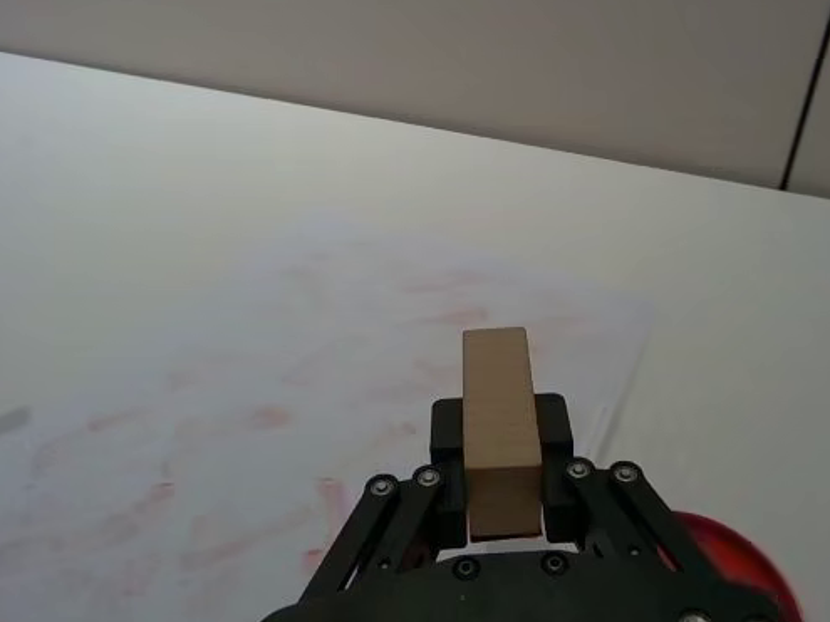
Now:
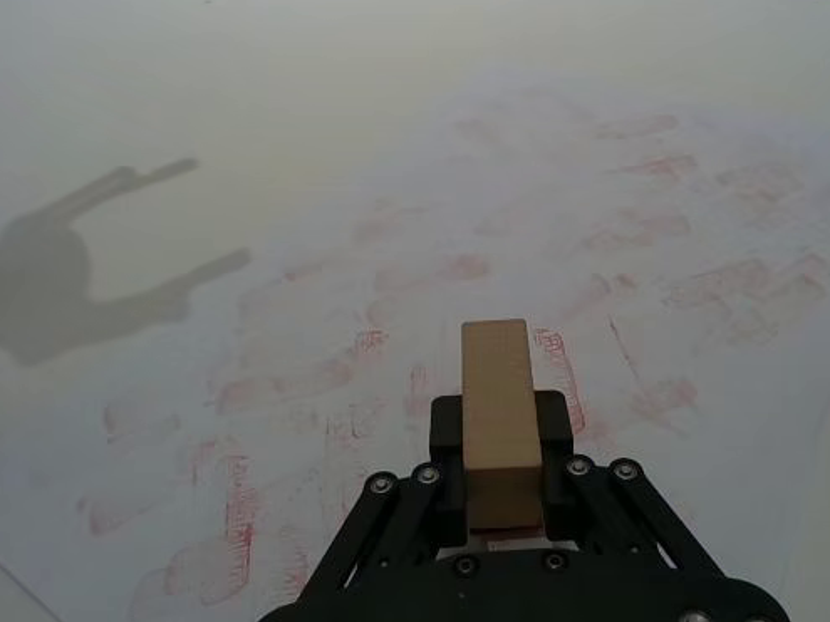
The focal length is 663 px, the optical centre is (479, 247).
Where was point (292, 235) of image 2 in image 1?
[102, 384]
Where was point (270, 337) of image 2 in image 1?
[60, 492]
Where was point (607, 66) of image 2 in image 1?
[425, 221]
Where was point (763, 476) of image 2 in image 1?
hidden
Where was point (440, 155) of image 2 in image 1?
[259, 304]
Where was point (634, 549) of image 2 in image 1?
on the gripper
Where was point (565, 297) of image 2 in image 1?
[353, 444]
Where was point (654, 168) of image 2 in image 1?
[450, 320]
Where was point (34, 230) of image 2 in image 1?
out of view
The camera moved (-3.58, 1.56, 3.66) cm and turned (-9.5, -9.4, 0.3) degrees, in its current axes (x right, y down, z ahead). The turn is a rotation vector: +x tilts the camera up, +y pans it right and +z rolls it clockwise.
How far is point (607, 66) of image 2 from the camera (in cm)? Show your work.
In image 1: (425, 221)
Lens distortion: small
Corrected for the turn = (425, 221) rotated by (9.5, 9.4, -0.3) degrees = (534, 109)
Shift in x = 534 − 607 = -73 px
Pixels from centre = 534 − 479 = 55 px
Depth = (focal length × move right − pixels from centre × move ahead) ÷ shift = (663 × (-3.58) − 55 × 3.66) ÷ (-73) = (-2373.54 − 201.3) ÷ (-73) = -2574.84 ÷ (-73) = 35.3 cm
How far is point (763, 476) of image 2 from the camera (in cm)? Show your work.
In image 1: hidden, so can't triangulate
Depth by eye ≈ 17.7 cm
